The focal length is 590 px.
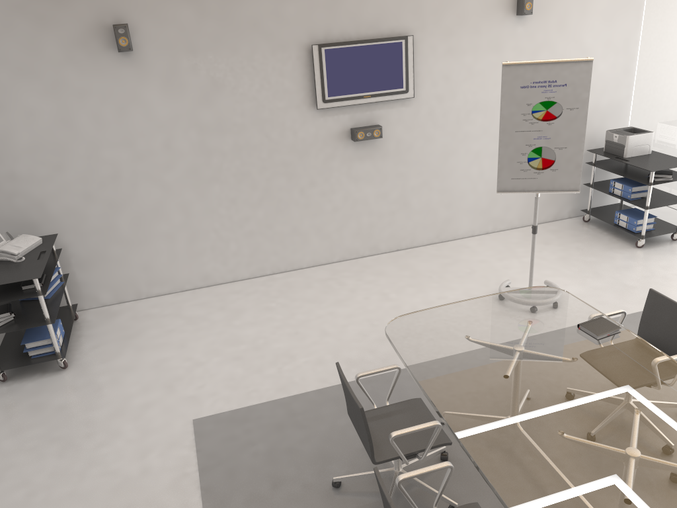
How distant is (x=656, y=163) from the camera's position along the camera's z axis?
6.02 metres

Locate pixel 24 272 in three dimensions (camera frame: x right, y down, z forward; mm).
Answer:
(-2432, 146, 4535)

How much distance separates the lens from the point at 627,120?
22.3 feet

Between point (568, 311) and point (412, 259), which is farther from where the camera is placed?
point (412, 259)

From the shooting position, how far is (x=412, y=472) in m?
2.67

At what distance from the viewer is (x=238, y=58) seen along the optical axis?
17.4 feet

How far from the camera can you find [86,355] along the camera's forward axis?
16.4ft

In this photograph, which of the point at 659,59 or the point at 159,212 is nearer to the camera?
the point at 159,212

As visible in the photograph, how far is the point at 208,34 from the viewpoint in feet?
16.9

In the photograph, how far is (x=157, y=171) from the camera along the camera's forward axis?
547 cm

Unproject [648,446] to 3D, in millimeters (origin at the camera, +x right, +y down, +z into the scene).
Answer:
(1384, 859, 2614)

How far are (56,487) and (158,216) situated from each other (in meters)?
2.70

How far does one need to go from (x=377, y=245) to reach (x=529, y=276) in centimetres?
163

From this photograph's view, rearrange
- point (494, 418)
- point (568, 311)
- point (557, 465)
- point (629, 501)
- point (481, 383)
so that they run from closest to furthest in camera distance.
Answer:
point (629, 501) → point (557, 465) → point (494, 418) → point (481, 383) → point (568, 311)

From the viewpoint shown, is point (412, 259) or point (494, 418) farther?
point (412, 259)

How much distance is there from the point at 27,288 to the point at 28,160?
123cm

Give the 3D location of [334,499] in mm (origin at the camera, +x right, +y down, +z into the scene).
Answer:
(-21, 1415, 3378)

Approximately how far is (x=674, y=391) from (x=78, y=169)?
4.86 m

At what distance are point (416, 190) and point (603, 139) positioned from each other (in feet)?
7.80

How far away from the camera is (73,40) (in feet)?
16.0

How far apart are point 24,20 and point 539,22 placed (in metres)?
4.81

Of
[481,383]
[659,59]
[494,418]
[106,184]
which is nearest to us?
[494,418]

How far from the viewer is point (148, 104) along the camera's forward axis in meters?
5.23
